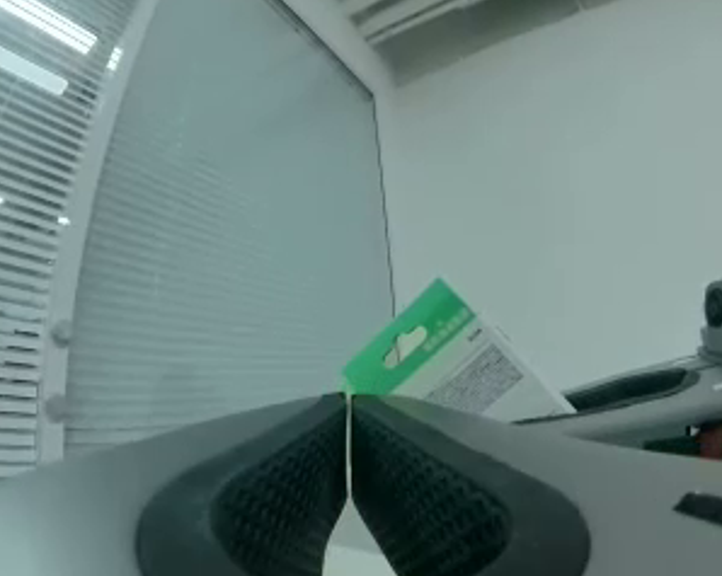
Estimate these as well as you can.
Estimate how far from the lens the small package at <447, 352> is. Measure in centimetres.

16 centimetres

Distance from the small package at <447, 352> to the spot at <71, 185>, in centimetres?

65 centimetres

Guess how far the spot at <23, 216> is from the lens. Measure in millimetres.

426 millimetres

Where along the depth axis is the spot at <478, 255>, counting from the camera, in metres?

1.46 metres

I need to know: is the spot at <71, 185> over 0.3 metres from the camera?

Yep

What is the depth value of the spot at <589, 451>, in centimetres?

8 centimetres

